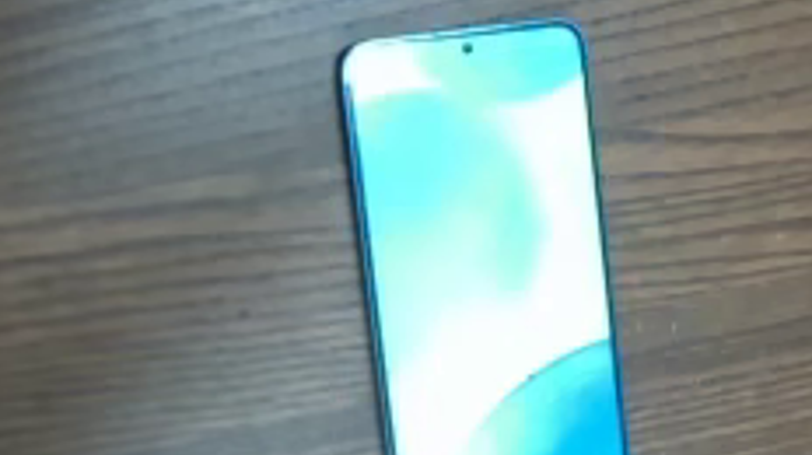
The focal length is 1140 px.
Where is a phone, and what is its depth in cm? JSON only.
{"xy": [470, 96], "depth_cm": 33.8}
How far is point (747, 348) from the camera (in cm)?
38.5
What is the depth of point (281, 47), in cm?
32.7
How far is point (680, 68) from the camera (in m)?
0.372
